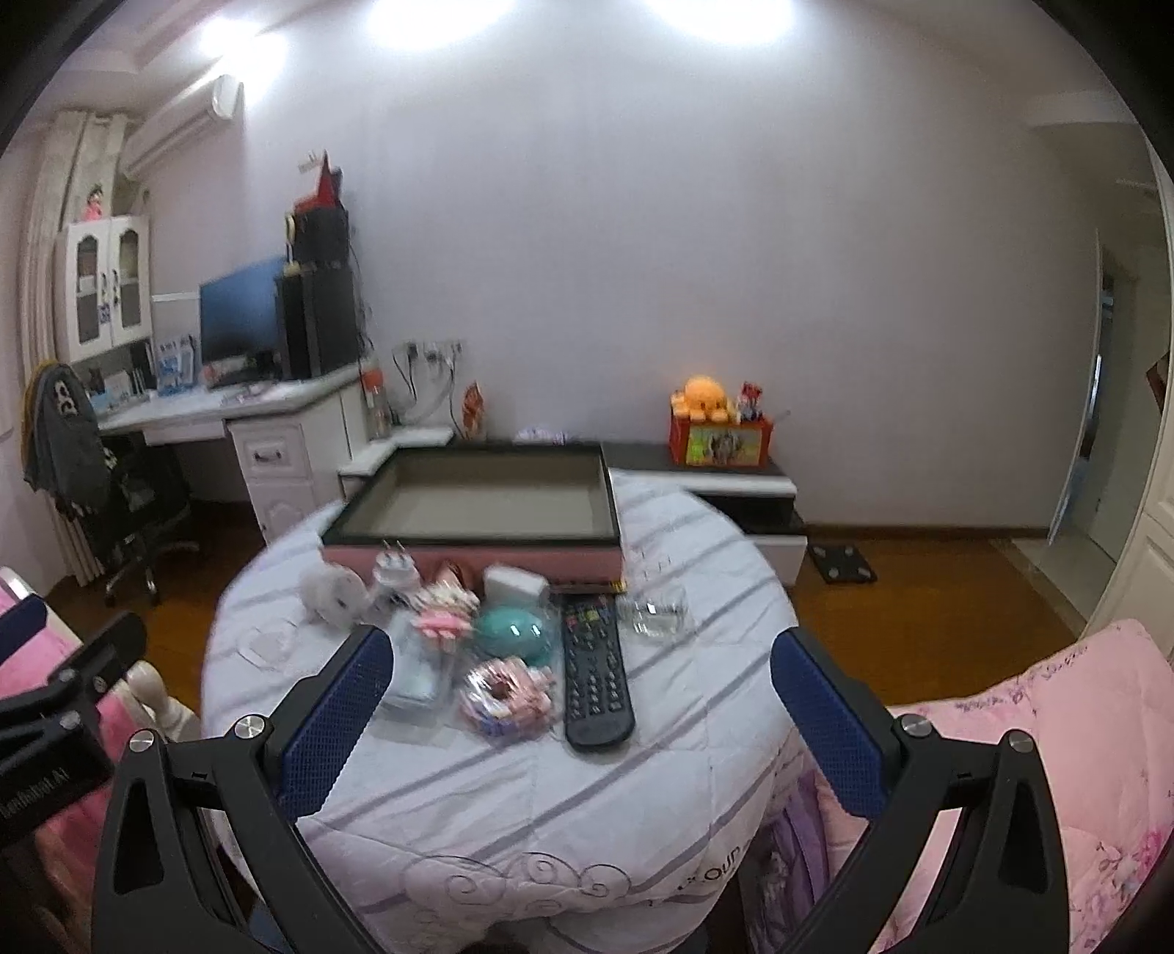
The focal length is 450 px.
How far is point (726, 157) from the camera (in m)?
1.166
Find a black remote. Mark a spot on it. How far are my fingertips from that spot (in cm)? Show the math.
Where the fingertips would meet: pixel (583, 627), depth ≈ 12.9 cm
Black remote: pixel (596, 717), depth ≈ 26.1 cm
Ahead = object depth - fingertip depth = 26.1 - 12.9 = 13.2 cm
Right of the fingertips ≈ 1.0 cm
Down from the fingertips ≈ 9.8 cm
Straight-line distance = √(ahead² + right² + down²) = √(13.2² + 1.0² + 9.8²) = 16.5 cm
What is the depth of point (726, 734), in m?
0.259
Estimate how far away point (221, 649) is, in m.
0.294
